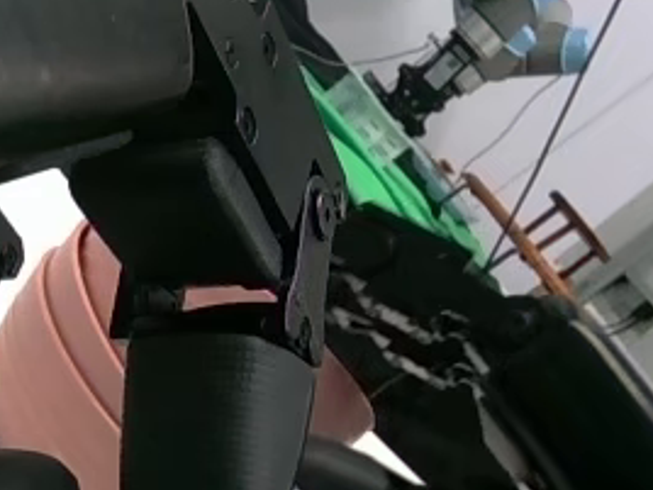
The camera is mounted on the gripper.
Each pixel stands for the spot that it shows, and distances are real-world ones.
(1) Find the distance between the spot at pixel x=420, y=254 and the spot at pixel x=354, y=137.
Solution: Roughly 841 millimetres in a straight line.
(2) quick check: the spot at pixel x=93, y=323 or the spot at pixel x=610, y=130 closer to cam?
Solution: The spot at pixel x=93, y=323 is closest.
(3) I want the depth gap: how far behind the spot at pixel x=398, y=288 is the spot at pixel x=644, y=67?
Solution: The spot at pixel x=644, y=67 sits 1879 millimetres further back.
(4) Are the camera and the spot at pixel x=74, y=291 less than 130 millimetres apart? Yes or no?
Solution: no
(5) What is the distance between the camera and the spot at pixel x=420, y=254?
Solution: Around 298 millimetres.
